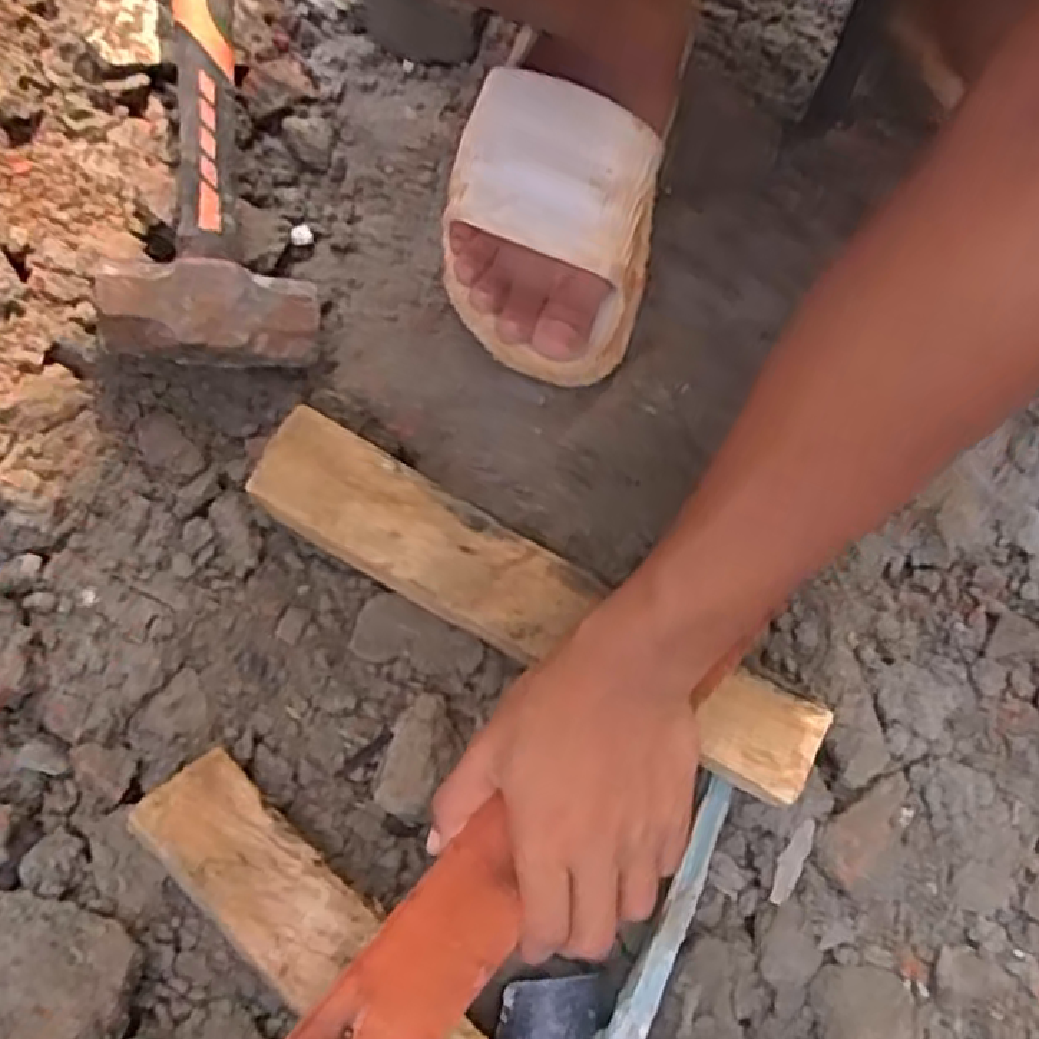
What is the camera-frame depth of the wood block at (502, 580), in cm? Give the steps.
Opposite edges: (263, 448), (811, 768)
True span parallel to the image plane ≈ 33.6 cm
Span in pixels = √((811 − 263)² + (768 − 448)²) = 635 px
Focal length ≈ 950 px
Depth = focal length × true span ÷ span in pixels = 950 × 33.6 ÷ 635 = 50.3 cm
